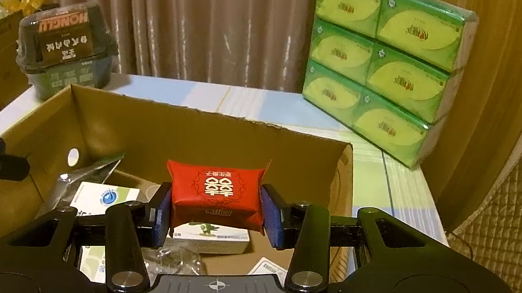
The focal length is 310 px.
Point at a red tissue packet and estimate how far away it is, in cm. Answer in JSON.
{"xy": [216, 195], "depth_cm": 12.7}
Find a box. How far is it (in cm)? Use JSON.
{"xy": [430, 29], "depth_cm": 31.8}
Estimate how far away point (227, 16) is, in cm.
137.2
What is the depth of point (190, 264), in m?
0.272
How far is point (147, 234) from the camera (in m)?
0.094
